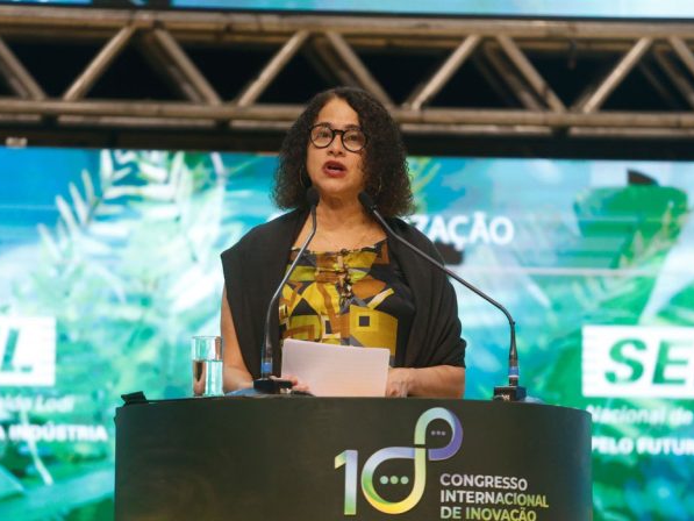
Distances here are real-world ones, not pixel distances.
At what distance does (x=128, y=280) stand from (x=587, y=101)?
2.21 metres

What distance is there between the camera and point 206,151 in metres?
12.2

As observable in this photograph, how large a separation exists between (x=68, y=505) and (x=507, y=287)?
219 centimetres

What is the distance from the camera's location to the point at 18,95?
1197cm

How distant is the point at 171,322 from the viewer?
1195 cm

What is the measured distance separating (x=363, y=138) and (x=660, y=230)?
6.47 metres

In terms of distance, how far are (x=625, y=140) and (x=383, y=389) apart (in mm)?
8014

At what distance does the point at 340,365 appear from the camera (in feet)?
16.4

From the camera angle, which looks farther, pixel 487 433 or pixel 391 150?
pixel 391 150

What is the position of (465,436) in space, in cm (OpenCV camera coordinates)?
(20, 29, 442)

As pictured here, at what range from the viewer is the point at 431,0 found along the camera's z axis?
39.6 feet

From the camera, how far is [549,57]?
12727 millimetres

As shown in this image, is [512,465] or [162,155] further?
[162,155]

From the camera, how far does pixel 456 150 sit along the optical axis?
509 inches

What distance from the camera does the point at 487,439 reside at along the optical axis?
445cm

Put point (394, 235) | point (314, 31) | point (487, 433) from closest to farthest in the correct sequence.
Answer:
1. point (487, 433)
2. point (394, 235)
3. point (314, 31)

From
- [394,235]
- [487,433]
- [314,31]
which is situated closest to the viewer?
[487,433]

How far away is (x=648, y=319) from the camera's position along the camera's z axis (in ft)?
39.8

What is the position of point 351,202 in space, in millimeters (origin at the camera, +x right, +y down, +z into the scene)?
(10, -128, 5969)

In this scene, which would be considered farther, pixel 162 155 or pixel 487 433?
pixel 162 155

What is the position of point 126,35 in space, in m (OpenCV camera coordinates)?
(-0.97, -0.99, 11.80)

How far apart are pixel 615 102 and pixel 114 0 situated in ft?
9.82

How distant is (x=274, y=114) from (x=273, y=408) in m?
7.41
